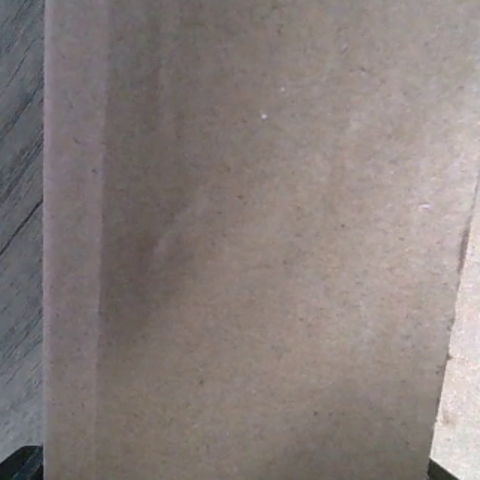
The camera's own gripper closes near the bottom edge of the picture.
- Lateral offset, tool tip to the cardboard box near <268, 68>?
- right by 0.2 inches
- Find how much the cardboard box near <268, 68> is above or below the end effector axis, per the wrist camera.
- up by 2.5 inches
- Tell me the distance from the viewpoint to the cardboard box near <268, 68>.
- roughly 2.4 inches
